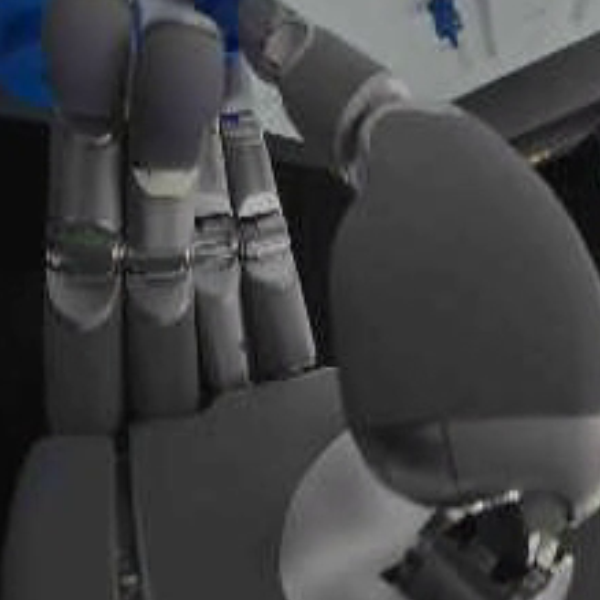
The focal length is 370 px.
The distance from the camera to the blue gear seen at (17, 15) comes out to 74 mm.
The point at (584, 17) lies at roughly 170 mm from the camera.
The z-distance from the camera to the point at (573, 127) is 1070 mm.
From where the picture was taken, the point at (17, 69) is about 86 mm away.
